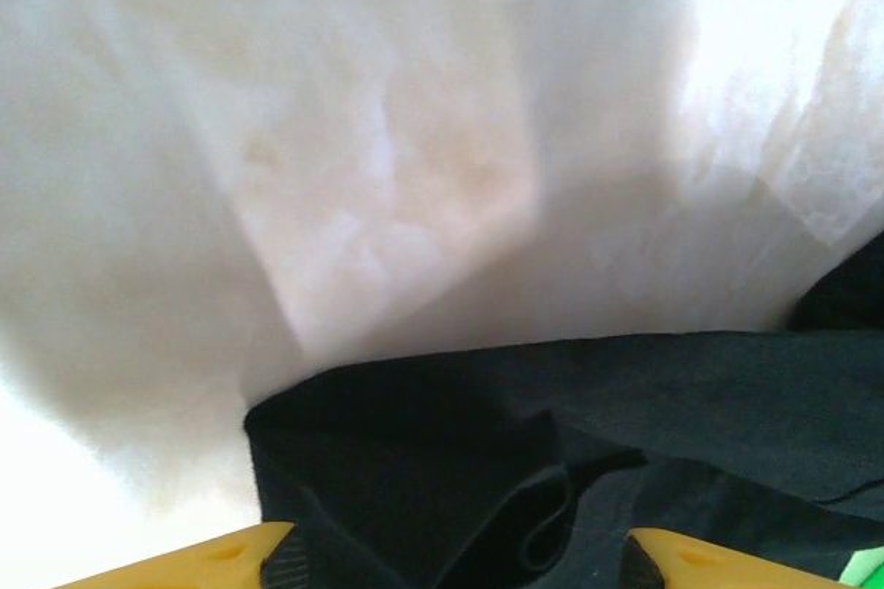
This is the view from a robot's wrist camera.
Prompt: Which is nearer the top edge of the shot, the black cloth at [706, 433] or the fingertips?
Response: the black cloth at [706, 433]

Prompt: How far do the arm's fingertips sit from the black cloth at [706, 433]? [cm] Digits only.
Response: 9.2

